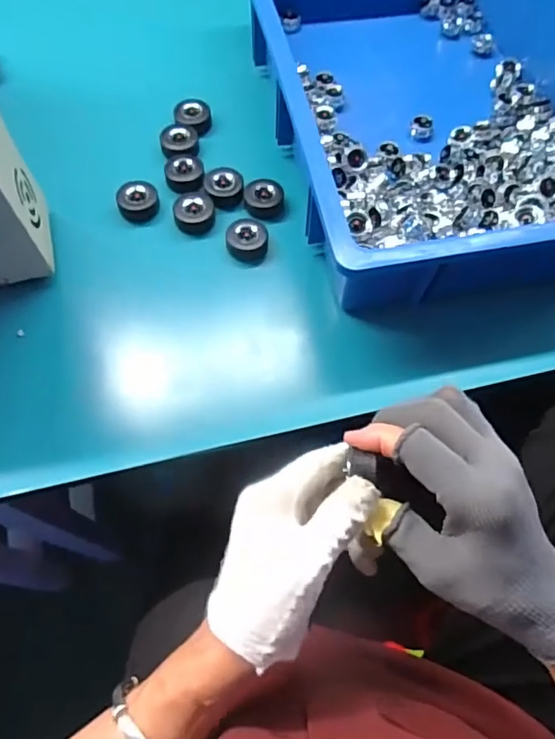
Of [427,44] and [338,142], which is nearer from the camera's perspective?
[338,142]

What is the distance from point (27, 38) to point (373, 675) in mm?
714

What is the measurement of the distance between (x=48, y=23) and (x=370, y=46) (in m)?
0.369

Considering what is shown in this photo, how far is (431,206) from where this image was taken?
1.533 feet

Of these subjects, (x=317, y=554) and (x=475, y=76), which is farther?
(x=475, y=76)

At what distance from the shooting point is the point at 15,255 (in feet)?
1.417

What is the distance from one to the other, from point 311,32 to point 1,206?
1.427 ft

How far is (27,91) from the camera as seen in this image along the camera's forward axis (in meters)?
0.608

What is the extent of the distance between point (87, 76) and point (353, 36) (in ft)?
1.053

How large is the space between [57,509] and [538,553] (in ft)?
2.564

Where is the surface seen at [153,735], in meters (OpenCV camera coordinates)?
(-0.069, 0.202, 0.299)

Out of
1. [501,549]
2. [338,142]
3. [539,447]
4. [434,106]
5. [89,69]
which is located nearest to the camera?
[501,549]

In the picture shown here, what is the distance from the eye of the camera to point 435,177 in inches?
20.15

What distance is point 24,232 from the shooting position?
0.418 meters

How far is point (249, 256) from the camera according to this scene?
492 mm

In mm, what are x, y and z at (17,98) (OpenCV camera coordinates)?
(-288, -300, 600)

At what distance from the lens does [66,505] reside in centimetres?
89.4

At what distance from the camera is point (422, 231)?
430 mm

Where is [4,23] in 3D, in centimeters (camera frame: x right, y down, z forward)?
(-29.4, -37.3, 58.4)

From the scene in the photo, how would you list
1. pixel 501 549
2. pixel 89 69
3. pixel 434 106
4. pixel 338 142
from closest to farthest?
pixel 501 549 < pixel 338 142 < pixel 434 106 < pixel 89 69

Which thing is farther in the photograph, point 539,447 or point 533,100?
point 533,100

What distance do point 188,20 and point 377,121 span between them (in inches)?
11.86

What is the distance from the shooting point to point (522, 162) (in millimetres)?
515
